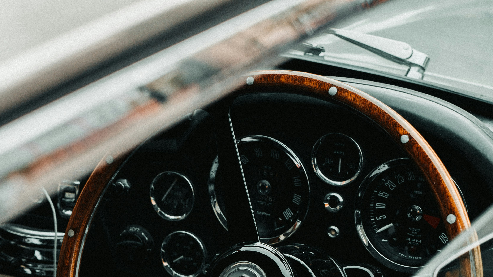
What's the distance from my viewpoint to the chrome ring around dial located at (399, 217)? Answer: 93.5 cm or so.
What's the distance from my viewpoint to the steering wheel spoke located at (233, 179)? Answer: 85.8 cm or so.
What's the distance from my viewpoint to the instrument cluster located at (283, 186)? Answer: 99.5 cm or so.
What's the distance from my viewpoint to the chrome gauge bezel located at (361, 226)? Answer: 94.3 cm or so.
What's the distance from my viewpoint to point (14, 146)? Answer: 46.8 cm or so.
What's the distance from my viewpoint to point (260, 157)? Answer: 100.3 cm or so.
